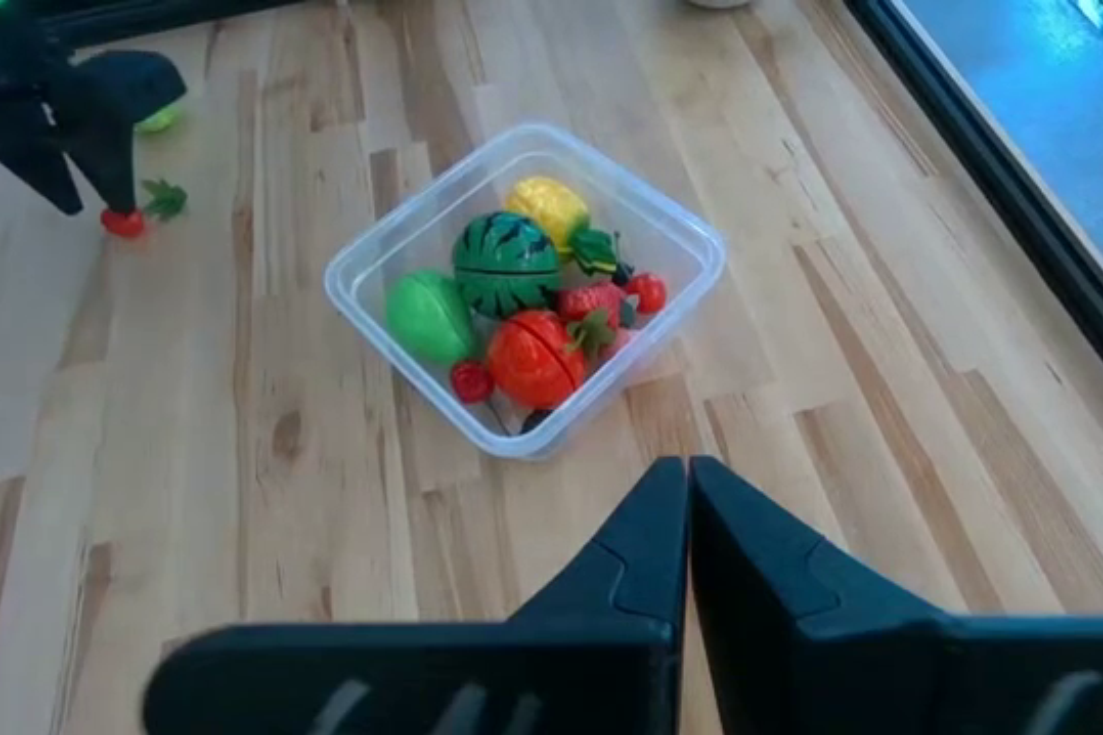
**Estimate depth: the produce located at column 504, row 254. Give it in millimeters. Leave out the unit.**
365

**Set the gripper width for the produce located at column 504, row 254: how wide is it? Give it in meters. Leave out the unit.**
0.059

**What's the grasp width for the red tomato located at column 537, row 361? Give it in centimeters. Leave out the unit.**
4.7

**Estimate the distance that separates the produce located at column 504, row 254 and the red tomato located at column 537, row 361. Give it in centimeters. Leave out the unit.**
6.3

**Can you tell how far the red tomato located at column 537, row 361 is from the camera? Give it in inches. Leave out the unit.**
13.8

